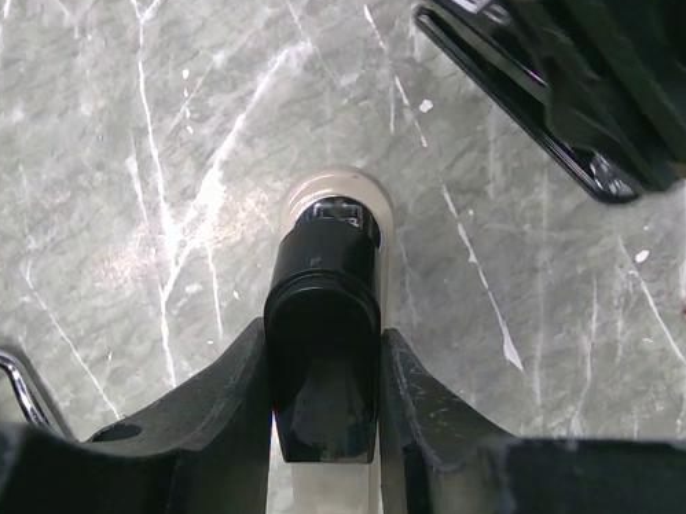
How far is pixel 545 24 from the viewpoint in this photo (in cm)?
15.1

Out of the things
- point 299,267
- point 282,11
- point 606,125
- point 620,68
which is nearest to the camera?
point 299,267

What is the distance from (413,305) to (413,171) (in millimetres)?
72

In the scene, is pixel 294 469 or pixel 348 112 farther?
pixel 348 112

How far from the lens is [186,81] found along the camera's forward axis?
0.287 meters

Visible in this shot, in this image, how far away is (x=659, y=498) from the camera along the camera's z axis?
31 mm

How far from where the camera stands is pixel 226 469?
0.073m

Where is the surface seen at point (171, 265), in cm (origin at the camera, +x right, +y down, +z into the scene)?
(-9.2, 0.5, 29.1)

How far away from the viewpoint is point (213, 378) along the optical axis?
0.101 metres

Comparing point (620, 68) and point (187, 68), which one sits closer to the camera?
point (620, 68)

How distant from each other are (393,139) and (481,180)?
0.052 m

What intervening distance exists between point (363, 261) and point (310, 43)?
19.3 centimetres

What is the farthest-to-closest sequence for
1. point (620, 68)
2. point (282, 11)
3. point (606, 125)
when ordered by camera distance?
point (282, 11)
point (606, 125)
point (620, 68)

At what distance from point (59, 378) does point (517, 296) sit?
25.3 cm

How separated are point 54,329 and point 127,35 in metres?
0.162

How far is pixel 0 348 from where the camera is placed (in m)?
0.293

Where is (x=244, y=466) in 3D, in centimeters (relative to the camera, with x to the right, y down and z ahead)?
(-1.5, 3.3, 8.4)

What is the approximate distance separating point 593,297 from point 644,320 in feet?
0.103

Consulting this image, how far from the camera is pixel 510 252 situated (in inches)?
11.33

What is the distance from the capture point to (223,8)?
0.938 feet

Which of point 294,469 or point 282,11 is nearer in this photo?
point 294,469

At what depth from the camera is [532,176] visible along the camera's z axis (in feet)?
0.940

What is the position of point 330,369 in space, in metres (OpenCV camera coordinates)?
(-0.003, 0.026, 0.126)
